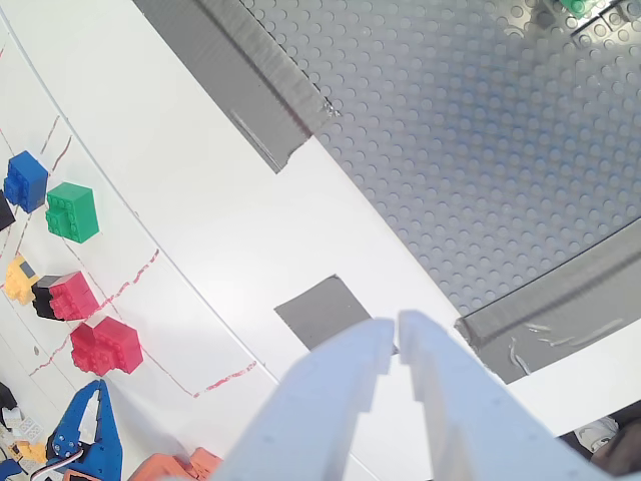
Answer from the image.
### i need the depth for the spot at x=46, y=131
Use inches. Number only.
12.8

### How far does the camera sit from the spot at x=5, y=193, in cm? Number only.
32.9

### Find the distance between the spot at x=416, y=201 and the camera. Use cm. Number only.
24.6

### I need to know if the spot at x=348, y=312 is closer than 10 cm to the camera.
no

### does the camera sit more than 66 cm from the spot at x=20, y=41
no

